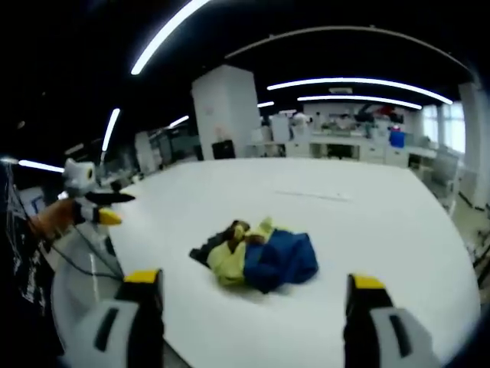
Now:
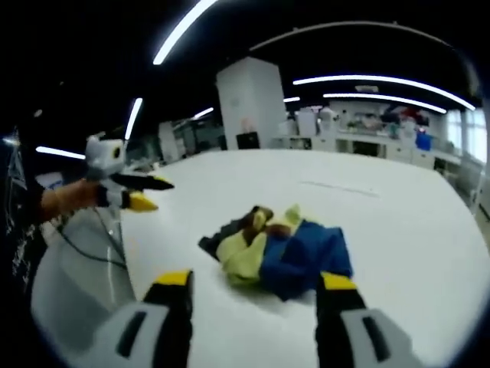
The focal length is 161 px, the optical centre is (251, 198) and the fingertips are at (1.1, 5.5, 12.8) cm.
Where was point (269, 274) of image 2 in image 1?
[250, 273]
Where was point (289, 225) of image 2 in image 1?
[263, 234]
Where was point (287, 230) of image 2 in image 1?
[261, 238]
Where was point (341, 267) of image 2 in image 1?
[309, 265]
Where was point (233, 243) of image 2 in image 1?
[220, 252]
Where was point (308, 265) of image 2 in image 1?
[281, 265]
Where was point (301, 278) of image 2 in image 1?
[277, 275]
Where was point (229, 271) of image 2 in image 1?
[219, 275]
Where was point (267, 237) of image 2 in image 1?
[246, 245]
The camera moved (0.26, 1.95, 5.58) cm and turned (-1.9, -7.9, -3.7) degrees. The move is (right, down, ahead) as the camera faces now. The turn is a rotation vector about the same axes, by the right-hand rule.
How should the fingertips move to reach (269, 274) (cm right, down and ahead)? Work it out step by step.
In image 1: (250, 273)
Lens distortion: small
Corrected for the turn = (250, 273) rotated by (1.9, 7.9, 3.7) degrees = (268, 268)
Disparity in y = 268 - 274 = -6 px, too small to triangulate
Estimated depth ~ 17.5 cm
Right of the camera ~ 2.1 cm
Down from the camera ~ 8.9 cm
Offset = (right, down, depth) - fingertips = (2.1, 8.9, 17.5) - (1.1, 5.5, 12.8) = (1.0, 3.4, 4.7) cm
Would closing now pinch that exact spot? no
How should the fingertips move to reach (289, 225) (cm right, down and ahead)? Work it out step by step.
In image 1: (263, 234)
Lens distortion: small
Corrected for the turn = (263, 234) rotated by (1.9, 7.9, 3.7) degrees = (283, 230)
Disparity in x = 283 - 289 = -6 px, too small to triangulate
Estimated depth ~ 23.9 cm
Right of the camera = (x - centre x) * depth / focal length = (289 - 251) * 23.9 / 161 = 5.6 cm
Down from the camera = (y - centre y) * depth / focal length = (225 - 198) * 23.9 / 161 = 4.0 cm
Offset = (right, down, depth) - fingertips = (5.6, 4.0, 23.9) - (1.1, 5.5, 12.8) = (4.5, -1.5, 11.1) cm
Would closing now pinch that exact spot? no
